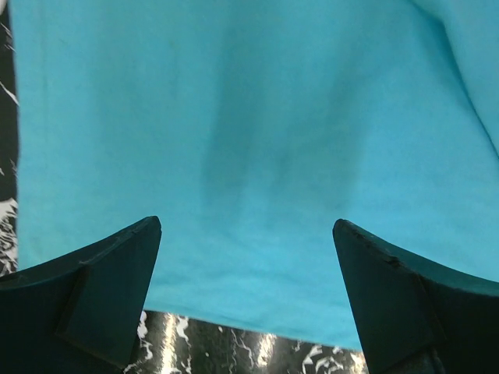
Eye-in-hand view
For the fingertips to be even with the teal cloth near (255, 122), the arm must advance 7 centimetres.
